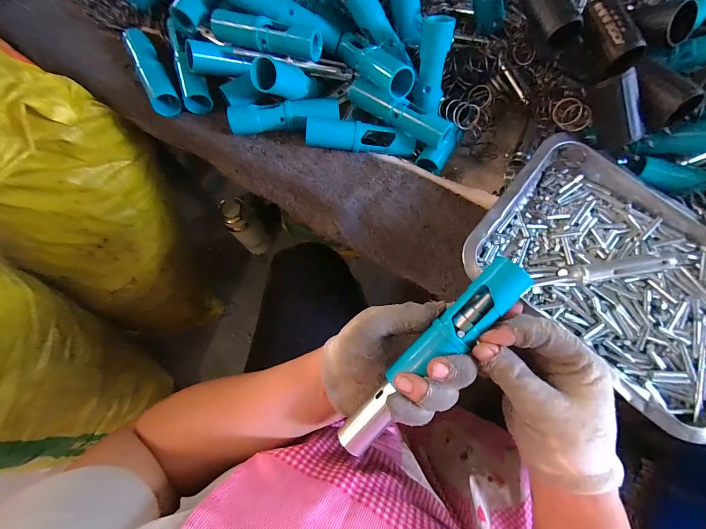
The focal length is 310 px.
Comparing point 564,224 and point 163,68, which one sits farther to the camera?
point 163,68

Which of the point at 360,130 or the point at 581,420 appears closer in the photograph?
the point at 581,420

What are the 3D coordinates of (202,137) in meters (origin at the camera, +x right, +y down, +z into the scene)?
(-0.177, -0.149, 0.365)

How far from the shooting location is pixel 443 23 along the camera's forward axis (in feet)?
0.939

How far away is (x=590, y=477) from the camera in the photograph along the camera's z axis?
18.7cm

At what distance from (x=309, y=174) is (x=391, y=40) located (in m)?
0.165

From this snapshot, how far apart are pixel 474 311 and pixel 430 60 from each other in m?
0.246

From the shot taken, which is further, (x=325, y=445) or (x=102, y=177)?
(x=102, y=177)

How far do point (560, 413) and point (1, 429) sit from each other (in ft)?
2.285

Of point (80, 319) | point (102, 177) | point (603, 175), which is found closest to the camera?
point (603, 175)

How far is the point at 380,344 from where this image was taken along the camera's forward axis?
0.231 metres

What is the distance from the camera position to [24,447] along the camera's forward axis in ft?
1.607

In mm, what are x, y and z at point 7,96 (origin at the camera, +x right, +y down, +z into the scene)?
(-376, -182, 338)

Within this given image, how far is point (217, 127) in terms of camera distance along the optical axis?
0.356 meters

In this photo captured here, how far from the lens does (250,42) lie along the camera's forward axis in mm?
332

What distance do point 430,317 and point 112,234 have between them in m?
0.543

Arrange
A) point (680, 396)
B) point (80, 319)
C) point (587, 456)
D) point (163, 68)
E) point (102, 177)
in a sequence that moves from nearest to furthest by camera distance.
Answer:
1. point (587, 456)
2. point (680, 396)
3. point (163, 68)
4. point (102, 177)
5. point (80, 319)

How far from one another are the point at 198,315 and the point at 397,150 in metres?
0.716

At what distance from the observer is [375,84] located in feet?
1.074

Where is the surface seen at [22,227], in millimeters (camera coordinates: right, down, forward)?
(-493, -55, 465)

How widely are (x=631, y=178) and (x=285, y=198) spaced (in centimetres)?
36.1

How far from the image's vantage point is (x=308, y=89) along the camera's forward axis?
13.49 inches

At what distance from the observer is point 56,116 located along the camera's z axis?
354 mm
